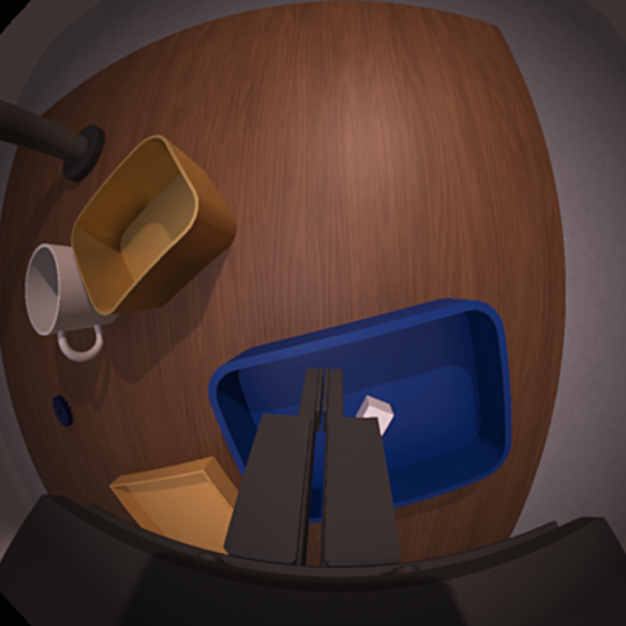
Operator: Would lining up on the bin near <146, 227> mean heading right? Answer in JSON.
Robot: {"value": false}
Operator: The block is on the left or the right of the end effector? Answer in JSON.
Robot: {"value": "right"}
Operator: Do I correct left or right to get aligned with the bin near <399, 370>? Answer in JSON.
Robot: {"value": "right"}
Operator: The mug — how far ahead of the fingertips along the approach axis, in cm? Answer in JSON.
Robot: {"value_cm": 6.1}
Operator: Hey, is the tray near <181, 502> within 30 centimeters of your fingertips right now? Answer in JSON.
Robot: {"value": false}
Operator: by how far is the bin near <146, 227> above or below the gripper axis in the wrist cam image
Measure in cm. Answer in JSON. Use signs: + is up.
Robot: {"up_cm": 7.3}
